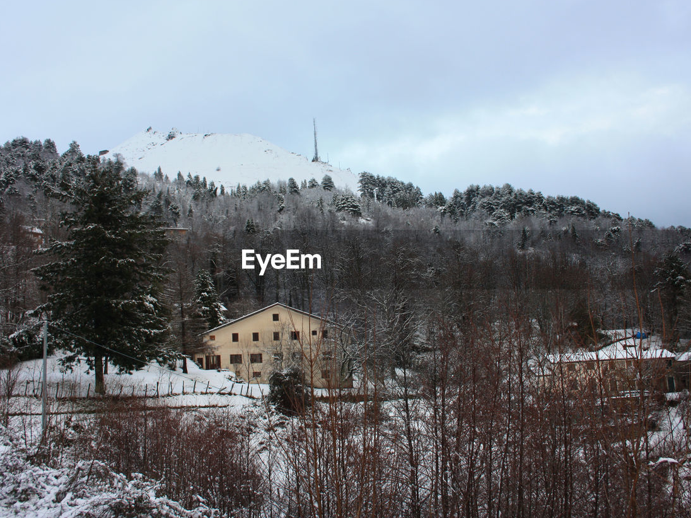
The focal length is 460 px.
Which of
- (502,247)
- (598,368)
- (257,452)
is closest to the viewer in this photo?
(598,368)

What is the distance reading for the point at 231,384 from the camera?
30.4 metres

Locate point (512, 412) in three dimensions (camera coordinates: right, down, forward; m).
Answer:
(3.59, 3.31, 9.86)

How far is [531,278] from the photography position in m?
45.4

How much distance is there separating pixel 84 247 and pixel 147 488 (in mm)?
18336

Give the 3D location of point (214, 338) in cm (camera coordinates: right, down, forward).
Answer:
(-1079, 653, 3760)

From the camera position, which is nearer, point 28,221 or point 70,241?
point 70,241

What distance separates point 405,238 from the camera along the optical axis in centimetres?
5738

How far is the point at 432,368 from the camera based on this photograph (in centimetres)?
1391

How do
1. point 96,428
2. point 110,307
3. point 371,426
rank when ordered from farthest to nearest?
1. point 110,307
2. point 96,428
3. point 371,426

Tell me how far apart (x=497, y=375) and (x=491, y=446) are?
1.60 m

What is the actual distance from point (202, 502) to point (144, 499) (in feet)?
13.0

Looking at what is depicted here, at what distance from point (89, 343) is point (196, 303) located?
15.3m

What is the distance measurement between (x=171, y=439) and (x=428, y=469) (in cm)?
913

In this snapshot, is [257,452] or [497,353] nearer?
[497,353]

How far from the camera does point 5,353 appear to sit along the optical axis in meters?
23.0

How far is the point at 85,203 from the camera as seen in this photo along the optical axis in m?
24.0

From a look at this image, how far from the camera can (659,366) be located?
20.0 ft

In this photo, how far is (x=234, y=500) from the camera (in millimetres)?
14181

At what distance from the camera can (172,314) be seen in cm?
3444

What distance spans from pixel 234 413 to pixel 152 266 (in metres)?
9.72

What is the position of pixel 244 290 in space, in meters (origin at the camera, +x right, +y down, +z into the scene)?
(-12.87, 4.09, 58.35)

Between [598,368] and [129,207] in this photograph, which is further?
[129,207]
